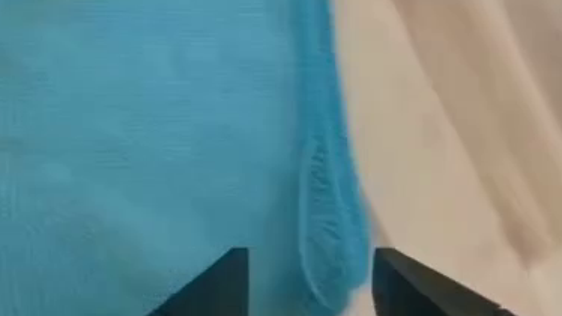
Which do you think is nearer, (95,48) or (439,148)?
(95,48)

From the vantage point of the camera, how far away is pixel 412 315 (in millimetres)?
84

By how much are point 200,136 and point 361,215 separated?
6.2 centimetres

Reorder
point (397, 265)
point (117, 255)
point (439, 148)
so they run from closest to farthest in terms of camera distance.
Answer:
point (397, 265)
point (117, 255)
point (439, 148)

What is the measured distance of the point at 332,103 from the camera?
174 millimetres

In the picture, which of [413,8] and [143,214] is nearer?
[143,214]

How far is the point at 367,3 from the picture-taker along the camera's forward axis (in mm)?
188

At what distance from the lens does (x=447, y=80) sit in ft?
0.632

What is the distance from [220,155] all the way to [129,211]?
3.3 centimetres

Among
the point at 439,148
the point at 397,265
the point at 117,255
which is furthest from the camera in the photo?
the point at 439,148

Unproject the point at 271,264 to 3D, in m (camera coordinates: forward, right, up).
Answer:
(0.158, -0.003, -0.035)

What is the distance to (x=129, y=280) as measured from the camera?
14.5 centimetres

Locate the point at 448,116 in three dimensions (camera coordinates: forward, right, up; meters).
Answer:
(0.190, 0.064, 0.015)

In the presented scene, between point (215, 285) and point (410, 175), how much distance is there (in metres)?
0.116

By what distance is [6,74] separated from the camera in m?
0.144

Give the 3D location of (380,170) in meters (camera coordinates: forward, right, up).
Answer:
(0.178, 0.036, -0.005)

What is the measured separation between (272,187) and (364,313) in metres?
0.054

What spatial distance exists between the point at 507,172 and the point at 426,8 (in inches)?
2.80

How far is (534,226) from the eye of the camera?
0.193 m

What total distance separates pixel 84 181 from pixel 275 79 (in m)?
0.071

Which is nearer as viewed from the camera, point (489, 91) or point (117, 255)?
point (117, 255)

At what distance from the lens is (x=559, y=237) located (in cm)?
19.6

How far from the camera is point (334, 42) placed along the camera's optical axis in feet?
0.586
